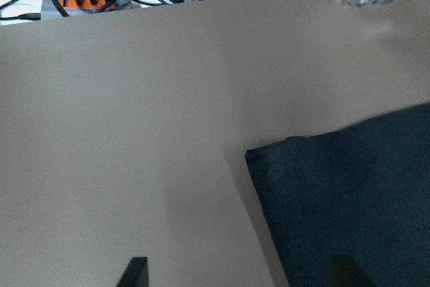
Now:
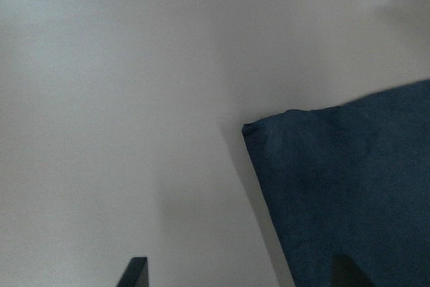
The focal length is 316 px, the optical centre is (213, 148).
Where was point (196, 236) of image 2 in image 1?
[202, 261]
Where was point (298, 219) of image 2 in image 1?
[299, 244]
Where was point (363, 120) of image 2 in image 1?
[362, 146]
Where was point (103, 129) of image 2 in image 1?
[113, 157]
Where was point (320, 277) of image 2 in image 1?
out of view
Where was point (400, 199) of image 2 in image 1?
[397, 223]
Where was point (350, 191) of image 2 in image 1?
[349, 216]
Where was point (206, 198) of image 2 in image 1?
[211, 223]
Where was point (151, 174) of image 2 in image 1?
[158, 200]
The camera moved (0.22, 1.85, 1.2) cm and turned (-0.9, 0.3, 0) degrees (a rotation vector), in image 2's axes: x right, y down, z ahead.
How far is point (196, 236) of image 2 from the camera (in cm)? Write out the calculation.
Same point in image 1: (202, 261)
Lens distortion: small
Without the rotation = (202, 261) rotated by (0.9, -0.3, 0) degrees = (200, 255)
Parallax in y = 255 - 236 = 19 px
Pixels from centre = 255 - 148 = 107 px
Depth = (focal length * move down - pixels from centre * move ahead) / parallax = (316 * 1.85 - 107 * 1.2) / 19 = (584.6 - 128.4) / 19 = 456.2 / 19 = 24.0 cm
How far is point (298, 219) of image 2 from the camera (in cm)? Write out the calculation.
Same point in image 1: (299, 244)
Lens distortion: small
Without the rotation = (299, 244) rotated by (0.9, -0.3, 0) degrees = (297, 238)
Parallax in y = 238 - 219 = 19 px
Pixels from centre = 238 - 148 = 90 px
Depth = (focal length * move down - pixels from centre * move ahead) / parallax = (316 * 1.85 - 90 * 1.2) / 19 = (584.6 - 108) / 19 = 476.6 / 19 = 25.1 cm
